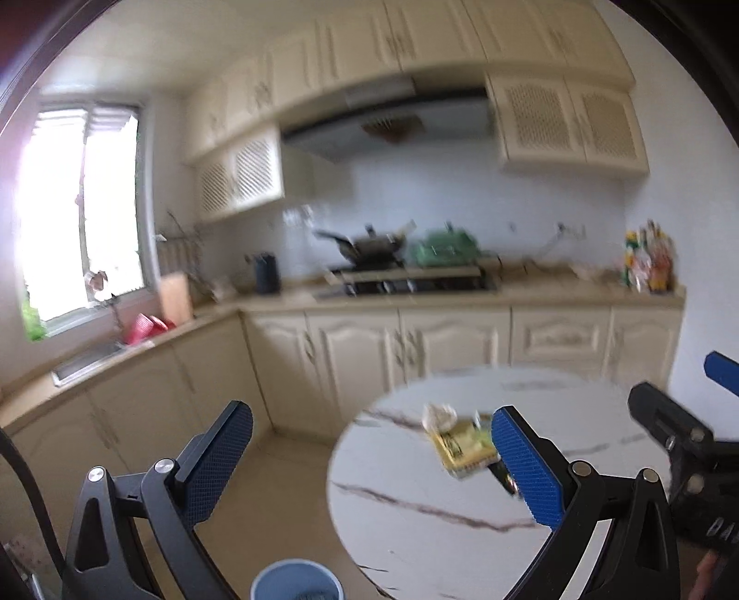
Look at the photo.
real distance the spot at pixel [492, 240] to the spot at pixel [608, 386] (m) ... 1.22
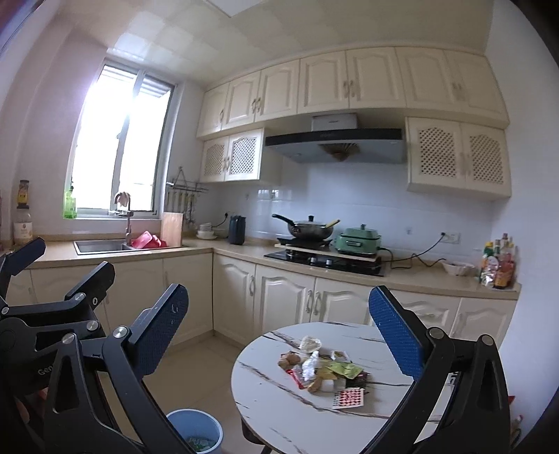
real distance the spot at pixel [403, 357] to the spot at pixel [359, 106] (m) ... 1.41
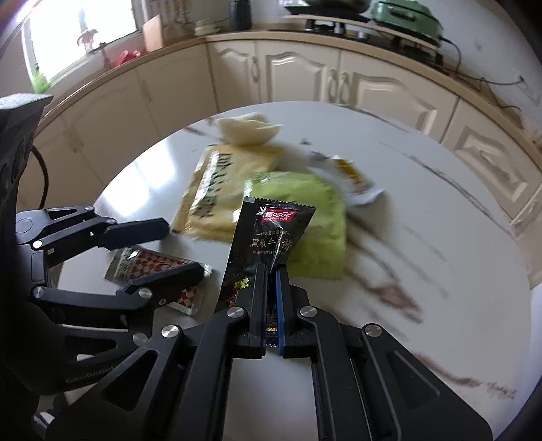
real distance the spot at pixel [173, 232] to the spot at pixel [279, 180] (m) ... 0.10
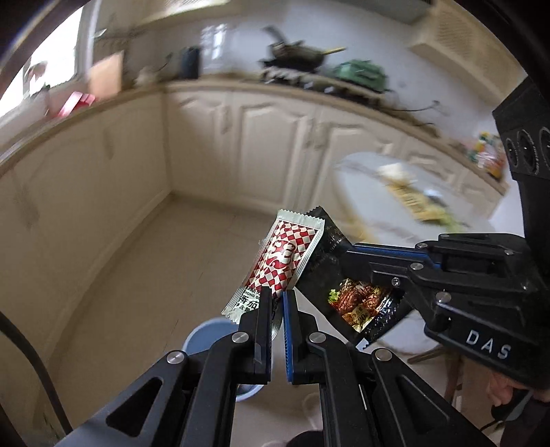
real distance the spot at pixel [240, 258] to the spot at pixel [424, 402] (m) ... 1.16
